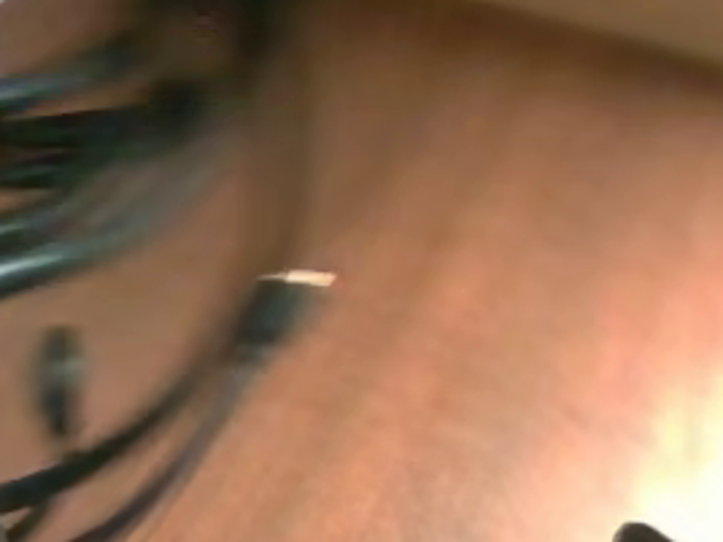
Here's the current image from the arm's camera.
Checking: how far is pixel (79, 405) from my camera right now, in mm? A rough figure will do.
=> The depth is 508 millimetres.
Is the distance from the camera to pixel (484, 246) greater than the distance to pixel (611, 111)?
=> No.
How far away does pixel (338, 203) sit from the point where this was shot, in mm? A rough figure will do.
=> Somewhere near 637 millimetres.
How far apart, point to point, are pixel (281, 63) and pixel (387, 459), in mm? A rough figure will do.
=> About 397 millimetres.
